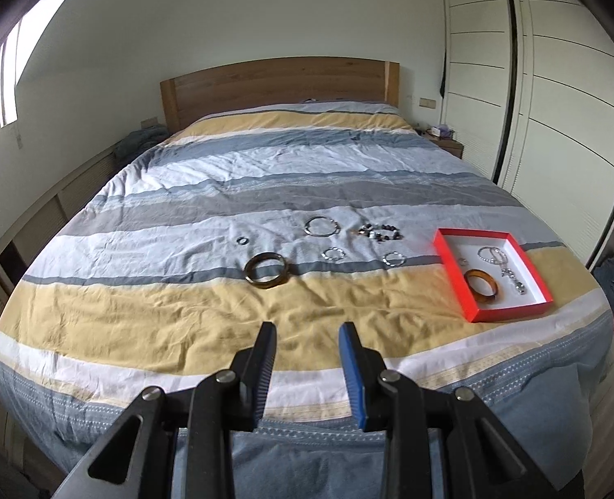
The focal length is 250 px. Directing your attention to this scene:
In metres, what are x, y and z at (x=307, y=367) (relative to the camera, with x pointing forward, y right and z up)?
(0.285, 0.000, -0.145)

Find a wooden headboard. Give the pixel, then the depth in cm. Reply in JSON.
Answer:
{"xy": [279, 85], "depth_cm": 158.5}

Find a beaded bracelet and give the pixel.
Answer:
(379, 232)

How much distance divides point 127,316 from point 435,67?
2545mm

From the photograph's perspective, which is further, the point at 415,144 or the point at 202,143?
the point at 202,143

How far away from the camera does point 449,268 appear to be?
39.3 cm

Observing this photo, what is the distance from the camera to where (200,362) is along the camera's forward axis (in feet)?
0.938

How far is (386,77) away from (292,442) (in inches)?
85.86

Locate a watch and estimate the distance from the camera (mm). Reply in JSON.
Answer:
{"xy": [506, 269], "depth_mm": 403}

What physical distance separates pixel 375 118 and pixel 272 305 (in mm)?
1506

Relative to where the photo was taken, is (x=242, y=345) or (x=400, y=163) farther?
(x=400, y=163)

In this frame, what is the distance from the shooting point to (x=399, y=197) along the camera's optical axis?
625 mm

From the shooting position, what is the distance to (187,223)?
0.554 meters

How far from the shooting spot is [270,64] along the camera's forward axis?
148.1cm

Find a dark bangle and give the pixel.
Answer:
[267, 270]

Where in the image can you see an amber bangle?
(482, 292)

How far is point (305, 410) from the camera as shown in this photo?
232 millimetres

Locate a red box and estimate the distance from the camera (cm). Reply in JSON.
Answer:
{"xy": [512, 313], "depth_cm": 29.5}

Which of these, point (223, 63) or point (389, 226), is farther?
point (223, 63)

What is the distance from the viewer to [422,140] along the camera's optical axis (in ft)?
3.894

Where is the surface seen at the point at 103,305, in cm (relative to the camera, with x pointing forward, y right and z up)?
(34.2, -37.5, -9.7)

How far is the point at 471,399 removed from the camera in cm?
5.9

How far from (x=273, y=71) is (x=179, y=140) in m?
0.856
